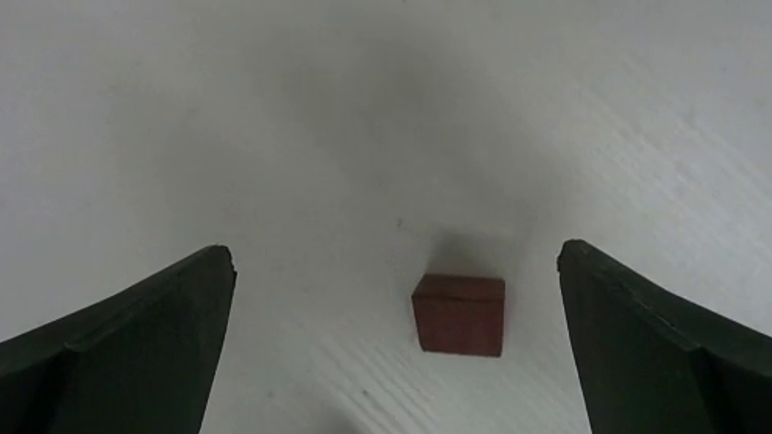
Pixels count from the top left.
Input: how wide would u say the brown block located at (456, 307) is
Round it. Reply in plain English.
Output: The real width of the brown block located at (456, 307) is roughly 3 cm.
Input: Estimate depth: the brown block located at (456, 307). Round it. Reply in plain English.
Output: Along the camera's viewing axis, the brown block located at (456, 307) is 20 cm out.
